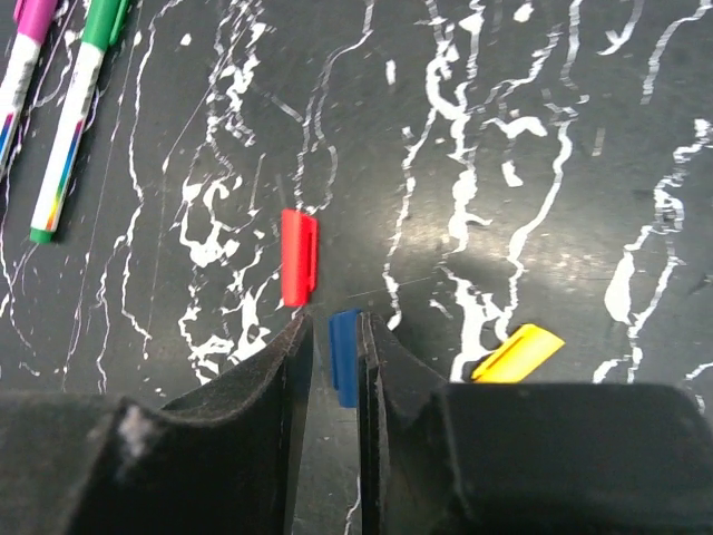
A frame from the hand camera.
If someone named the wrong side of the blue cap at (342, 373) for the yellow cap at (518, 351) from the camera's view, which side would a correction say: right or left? Right
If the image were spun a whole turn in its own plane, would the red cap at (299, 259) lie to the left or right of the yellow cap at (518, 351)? Left
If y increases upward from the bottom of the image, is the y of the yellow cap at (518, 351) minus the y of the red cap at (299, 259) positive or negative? Negative
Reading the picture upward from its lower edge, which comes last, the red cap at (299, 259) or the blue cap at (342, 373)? The red cap
